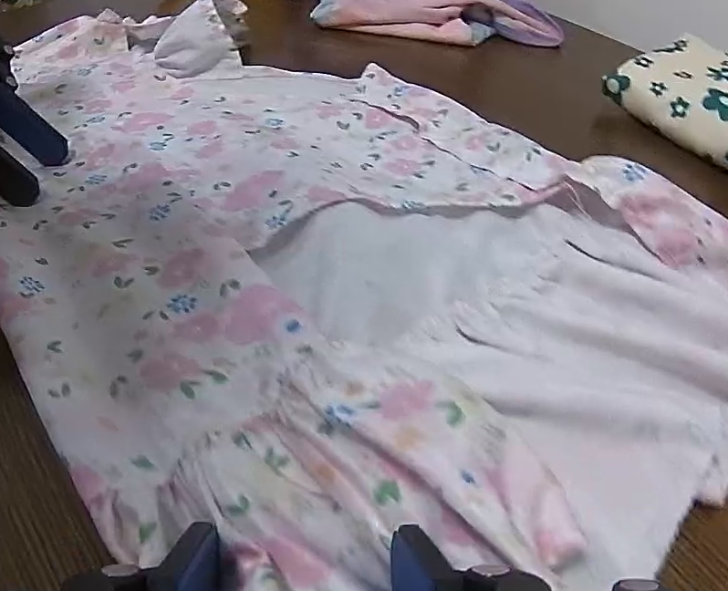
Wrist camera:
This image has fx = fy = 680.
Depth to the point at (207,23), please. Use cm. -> 41 cm
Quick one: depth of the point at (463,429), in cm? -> 18 cm
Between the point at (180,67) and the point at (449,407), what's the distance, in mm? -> 334 mm
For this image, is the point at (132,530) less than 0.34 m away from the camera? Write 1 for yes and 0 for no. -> 1
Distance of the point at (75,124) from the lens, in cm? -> 36 cm
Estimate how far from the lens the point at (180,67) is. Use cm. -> 42 cm
